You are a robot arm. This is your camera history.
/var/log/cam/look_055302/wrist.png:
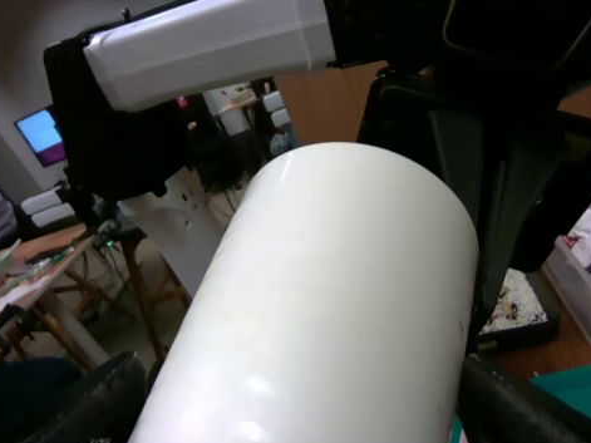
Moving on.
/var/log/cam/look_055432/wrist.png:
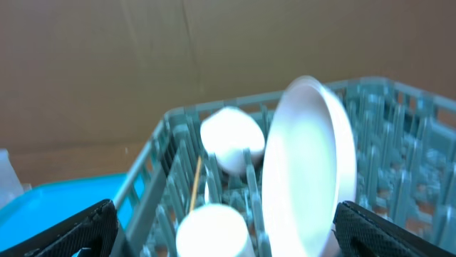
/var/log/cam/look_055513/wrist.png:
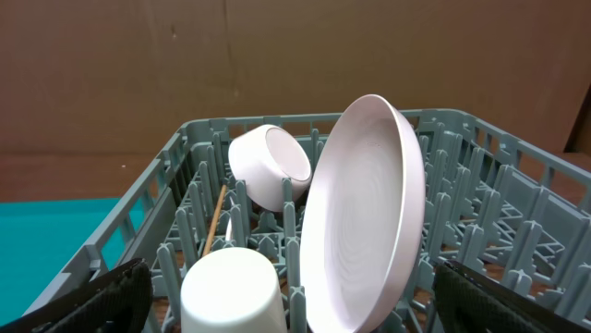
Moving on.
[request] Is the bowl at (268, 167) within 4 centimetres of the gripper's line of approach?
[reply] no
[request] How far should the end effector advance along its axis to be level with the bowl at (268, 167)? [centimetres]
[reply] 24.3 centimetres
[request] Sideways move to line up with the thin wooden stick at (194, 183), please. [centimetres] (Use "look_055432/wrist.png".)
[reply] 6.0 centimetres left
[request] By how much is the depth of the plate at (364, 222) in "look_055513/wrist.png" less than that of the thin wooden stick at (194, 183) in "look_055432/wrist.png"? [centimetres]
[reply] 17.1 centimetres
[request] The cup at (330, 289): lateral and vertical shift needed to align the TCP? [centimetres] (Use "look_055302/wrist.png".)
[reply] 0.6 centimetres right; 2.9 centimetres up
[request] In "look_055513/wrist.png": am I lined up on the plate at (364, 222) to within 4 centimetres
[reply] no
